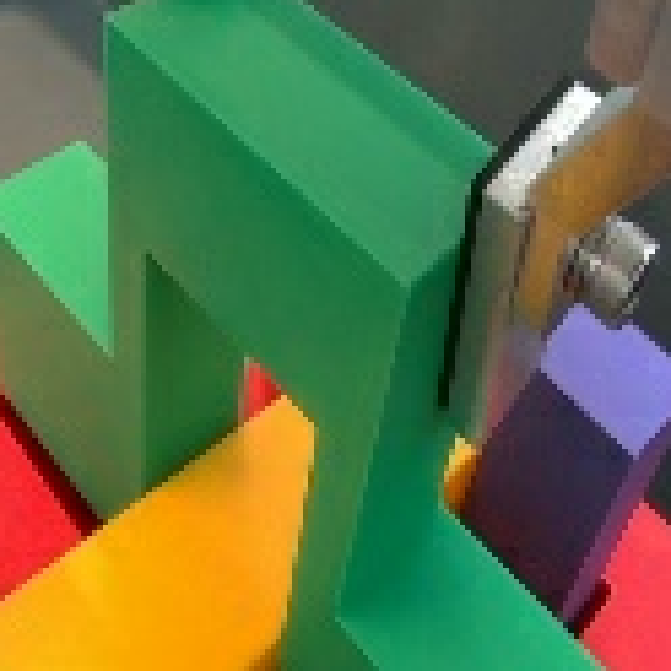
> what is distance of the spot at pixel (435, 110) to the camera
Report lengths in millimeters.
126 millimeters from the camera.
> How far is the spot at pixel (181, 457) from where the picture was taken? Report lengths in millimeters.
Maybe 177 millimeters.
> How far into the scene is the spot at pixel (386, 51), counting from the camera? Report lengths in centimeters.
Roughly 37 centimeters.
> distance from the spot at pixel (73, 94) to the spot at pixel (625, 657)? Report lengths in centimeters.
Roughly 32 centimeters.
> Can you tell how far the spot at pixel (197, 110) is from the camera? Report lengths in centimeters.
The camera is 12 centimeters from the spot at pixel (197, 110).
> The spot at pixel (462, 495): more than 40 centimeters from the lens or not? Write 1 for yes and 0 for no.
0
